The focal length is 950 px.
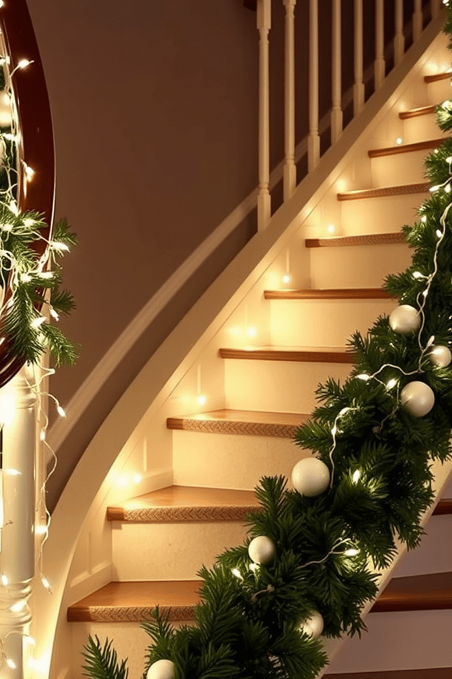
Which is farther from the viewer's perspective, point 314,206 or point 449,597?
point 314,206

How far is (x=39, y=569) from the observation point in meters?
1.83

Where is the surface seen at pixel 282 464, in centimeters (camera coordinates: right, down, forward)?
(16, 36, 277)

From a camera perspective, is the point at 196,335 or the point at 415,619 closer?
the point at 415,619

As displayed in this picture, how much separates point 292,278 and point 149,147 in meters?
0.72

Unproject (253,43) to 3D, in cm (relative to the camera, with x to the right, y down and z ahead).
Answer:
(12, -124, 394)

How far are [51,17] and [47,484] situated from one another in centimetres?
150

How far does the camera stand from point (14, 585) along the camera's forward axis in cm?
153

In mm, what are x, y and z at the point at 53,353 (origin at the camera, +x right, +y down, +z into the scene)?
(-292, 23, 1609)

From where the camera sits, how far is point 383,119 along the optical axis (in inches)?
150

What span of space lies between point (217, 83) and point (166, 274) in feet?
2.72

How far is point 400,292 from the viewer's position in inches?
89.4

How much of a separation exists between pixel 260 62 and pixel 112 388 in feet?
4.40

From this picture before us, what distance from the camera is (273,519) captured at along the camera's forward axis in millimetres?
1863

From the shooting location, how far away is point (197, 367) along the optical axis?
3186mm

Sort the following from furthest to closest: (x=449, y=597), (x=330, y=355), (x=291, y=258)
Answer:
1. (x=291, y=258)
2. (x=330, y=355)
3. (x=449, y=597)

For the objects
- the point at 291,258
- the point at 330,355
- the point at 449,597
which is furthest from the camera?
the point at 291,258

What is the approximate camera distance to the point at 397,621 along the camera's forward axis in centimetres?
241

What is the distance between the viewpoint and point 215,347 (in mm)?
3257

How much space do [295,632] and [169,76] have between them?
7.91 feet

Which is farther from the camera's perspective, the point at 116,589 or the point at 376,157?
the point at 376,157

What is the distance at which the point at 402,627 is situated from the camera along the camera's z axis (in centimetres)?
242

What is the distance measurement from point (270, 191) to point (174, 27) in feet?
2.73
